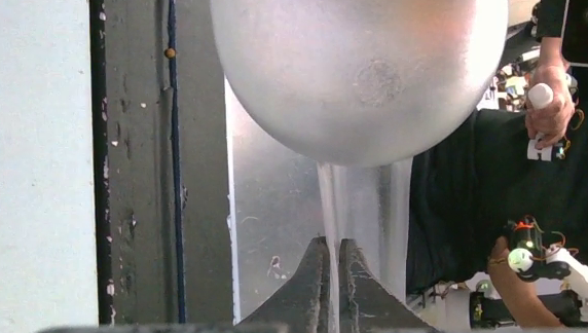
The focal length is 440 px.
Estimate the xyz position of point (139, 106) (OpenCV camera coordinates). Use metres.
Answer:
(-0.108, -0.042, 0.330)

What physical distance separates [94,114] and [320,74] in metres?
0.24

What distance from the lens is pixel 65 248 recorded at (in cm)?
27.4

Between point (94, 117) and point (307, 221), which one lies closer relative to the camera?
point (94, 117)

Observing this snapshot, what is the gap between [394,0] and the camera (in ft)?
0.29

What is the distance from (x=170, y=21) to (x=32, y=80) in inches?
4.87

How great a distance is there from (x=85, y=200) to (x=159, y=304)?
0.09 m

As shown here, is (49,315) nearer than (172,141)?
Yes

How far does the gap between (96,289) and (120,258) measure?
0.080ft

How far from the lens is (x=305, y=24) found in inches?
3.69

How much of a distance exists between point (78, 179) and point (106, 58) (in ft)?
0.28

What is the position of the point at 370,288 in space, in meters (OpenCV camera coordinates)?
(0.017, 0.027, 0.097)

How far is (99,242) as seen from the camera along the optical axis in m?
0.29

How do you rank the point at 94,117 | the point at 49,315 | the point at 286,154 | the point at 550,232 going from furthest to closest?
1. the point at 550,232
2. the point at 286,154
3. the point at 94,117
4. the point at 49,315

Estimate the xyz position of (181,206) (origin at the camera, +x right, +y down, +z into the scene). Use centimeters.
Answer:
(-8.5, 3.1, 35.0)

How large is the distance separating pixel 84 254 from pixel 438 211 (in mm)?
726

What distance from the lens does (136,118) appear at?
12.86 inches

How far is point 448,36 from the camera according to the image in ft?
0.30

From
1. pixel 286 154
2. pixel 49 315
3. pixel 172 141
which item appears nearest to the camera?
pixel 49 315

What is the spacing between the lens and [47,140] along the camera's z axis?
27.4cm

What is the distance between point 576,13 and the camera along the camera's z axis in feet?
0.62

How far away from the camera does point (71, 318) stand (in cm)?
27.1

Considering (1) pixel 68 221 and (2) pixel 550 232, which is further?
(2) pixel 550 232
